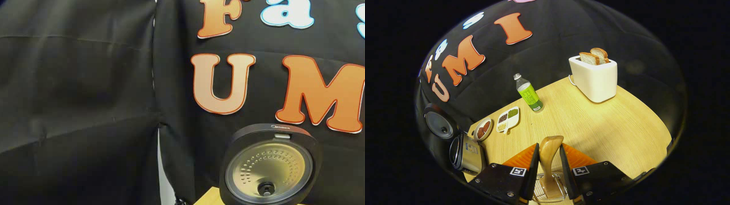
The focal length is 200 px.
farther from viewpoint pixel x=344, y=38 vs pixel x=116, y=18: Pixel x=116, y=18
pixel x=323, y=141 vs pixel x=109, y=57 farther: Pixel x=109, y=57
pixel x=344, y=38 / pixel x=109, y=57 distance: 993 mm
